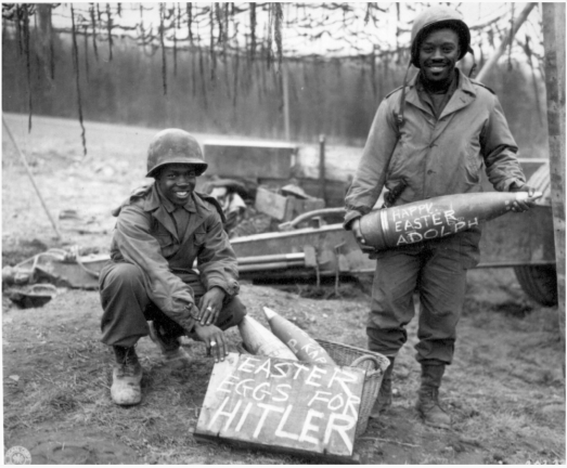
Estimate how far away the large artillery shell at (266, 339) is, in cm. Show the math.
Edges: (243, 319), (298, 361)
Physical span ≈ 39.7 cm
Span in pixels = sqrt((298 - 243)^2 + (361 - 319)^2) = 69 px
Focal length ≈ 640 px
Depth = focal length * physical span / span in pixels = 640 * 39.7 / 69 = 368.2 cm
